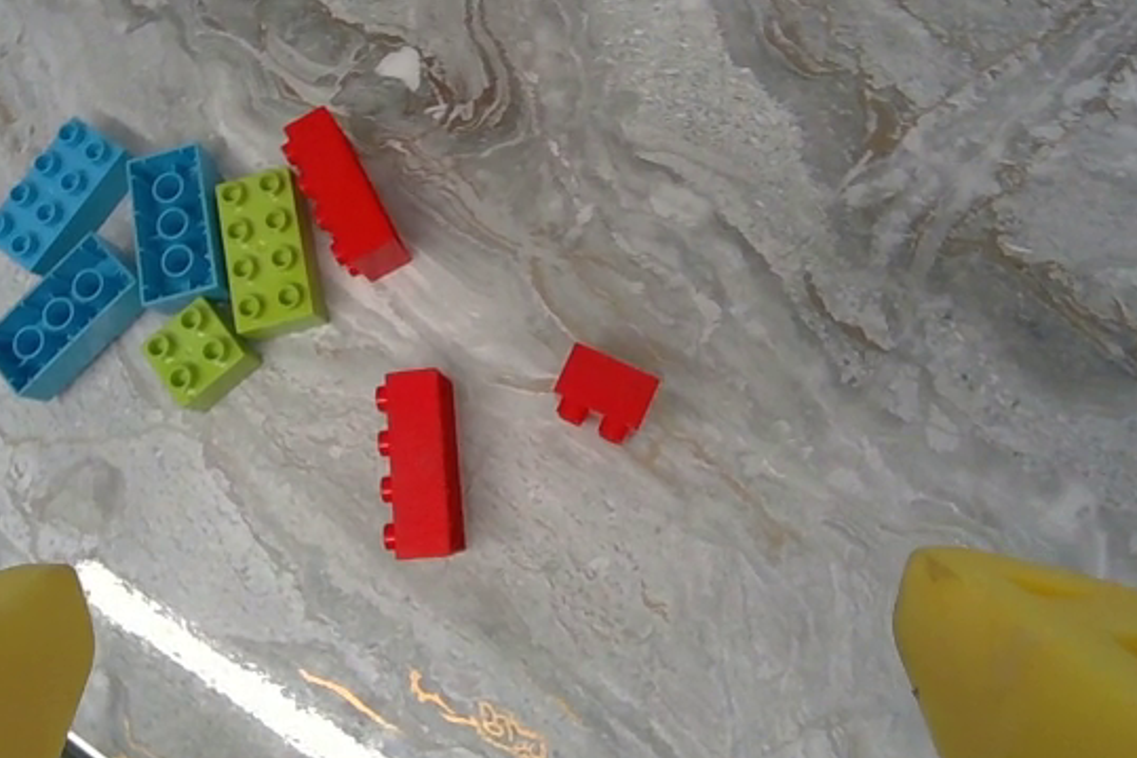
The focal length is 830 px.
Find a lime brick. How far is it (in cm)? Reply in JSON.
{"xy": [266, 241], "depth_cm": 32.5}
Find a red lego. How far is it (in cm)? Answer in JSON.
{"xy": [347, 210], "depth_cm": 31.0}
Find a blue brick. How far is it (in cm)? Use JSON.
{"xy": [74, 313], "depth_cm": 32.4}
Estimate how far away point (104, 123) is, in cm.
37.2
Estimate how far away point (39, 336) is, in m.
0.330
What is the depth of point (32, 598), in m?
0.083
